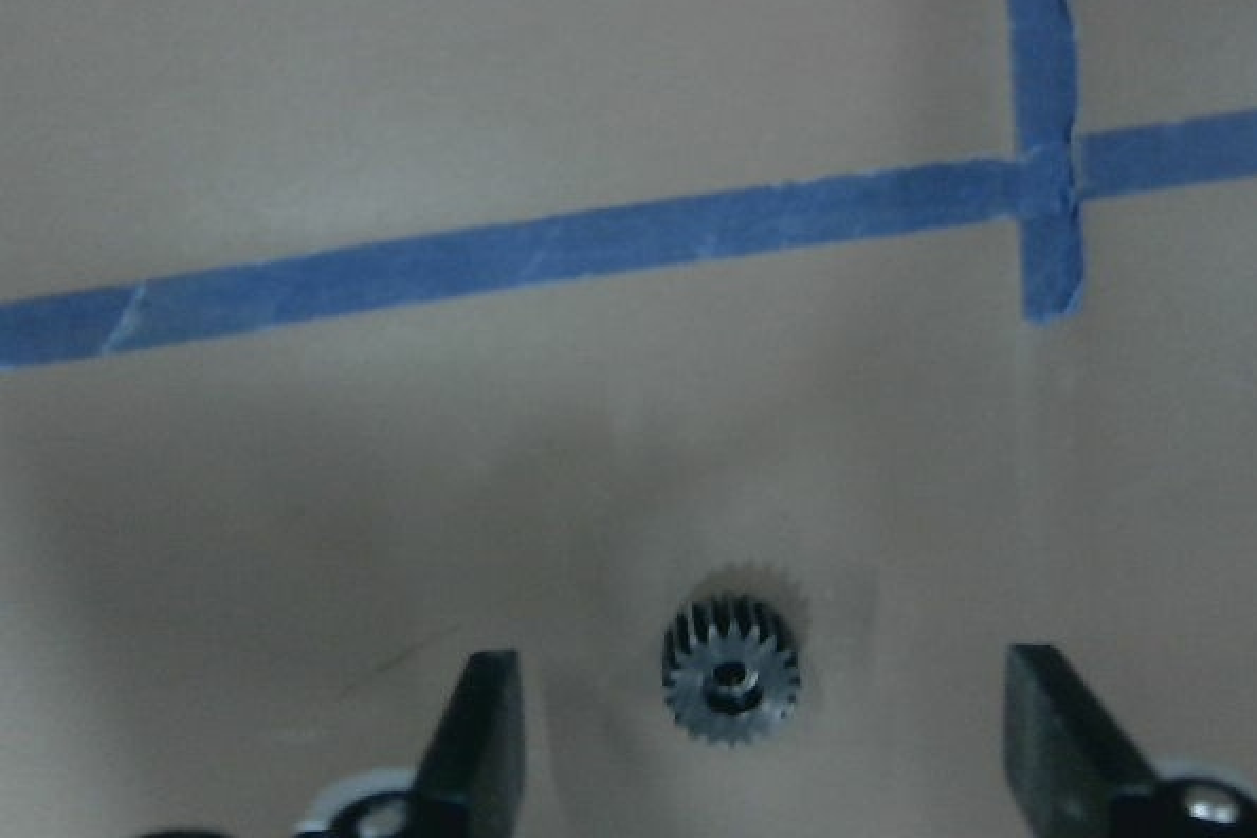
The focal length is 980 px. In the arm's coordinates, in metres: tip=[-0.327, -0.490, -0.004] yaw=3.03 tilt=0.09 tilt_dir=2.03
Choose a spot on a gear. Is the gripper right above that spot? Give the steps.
Gear: pixel (731, 663)
Spot straight below the gripper: (758, 685)
Error right in the image ≈ -0.005 m
Error up in the image ≈ 0.005 m
Image right, in the arm's axes = (cos(yaw), sin(yaw)) = (cos(3.03), sin(3.03)) = (-0.994, 0.111)
Image up, in the arm's axes = (-sin(yaw), cos(yaw)) = (-0.111, -0.994)
Move = error right · image right + error up · image up = -0.005 · (-0.994, 0.111) + 0.005 · (-0.111, -0.994) = (0.004, -0.006) m
Goal = tip + move = (-0.327, -0.490) + (0.004, -0.006) = (-0.323, -0.496) m
Length of the move = √(0.004² + (-0.006)²) = 0.007 m
Lined up (within 0.02 m)? 0.007 < 0.02, so yes
